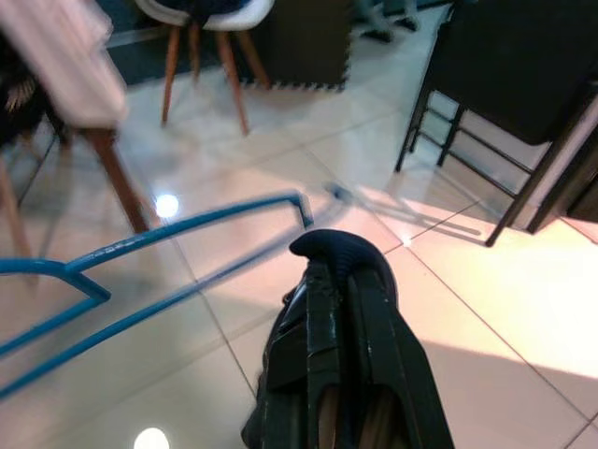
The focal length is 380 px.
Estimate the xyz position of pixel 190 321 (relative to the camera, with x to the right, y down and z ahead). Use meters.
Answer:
(-0.255, 0.237, 0.883)

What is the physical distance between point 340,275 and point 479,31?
96.9 cm

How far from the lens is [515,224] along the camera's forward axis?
103.3 centimetres

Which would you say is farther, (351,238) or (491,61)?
(491,61)

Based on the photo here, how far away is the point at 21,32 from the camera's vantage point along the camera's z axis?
622 millimetres

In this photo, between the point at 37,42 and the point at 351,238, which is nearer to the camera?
the point at 351,238

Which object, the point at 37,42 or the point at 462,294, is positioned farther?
the point at 462,294

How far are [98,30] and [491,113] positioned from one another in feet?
2.785

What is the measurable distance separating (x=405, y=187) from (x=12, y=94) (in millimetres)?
992

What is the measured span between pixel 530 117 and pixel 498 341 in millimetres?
498

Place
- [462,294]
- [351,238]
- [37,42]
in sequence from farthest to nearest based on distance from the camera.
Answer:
[462,294] → [37,42] → [351,238]

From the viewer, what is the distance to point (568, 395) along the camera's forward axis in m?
0.749

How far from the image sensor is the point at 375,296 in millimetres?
80

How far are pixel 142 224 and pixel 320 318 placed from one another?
102.9 cm

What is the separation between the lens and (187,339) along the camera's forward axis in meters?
0.859

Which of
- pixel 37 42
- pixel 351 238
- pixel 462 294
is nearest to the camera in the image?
pixel 351 238

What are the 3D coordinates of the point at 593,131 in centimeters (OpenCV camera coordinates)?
(66.2, -19.9, 83.6)

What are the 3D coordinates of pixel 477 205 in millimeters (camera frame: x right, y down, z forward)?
(525, -44, 1095)

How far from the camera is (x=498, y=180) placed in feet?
3.718

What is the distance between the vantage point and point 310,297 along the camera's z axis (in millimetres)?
80

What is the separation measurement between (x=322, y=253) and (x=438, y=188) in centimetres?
113.7

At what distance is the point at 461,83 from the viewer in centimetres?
92.0

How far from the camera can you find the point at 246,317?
88.7 cm
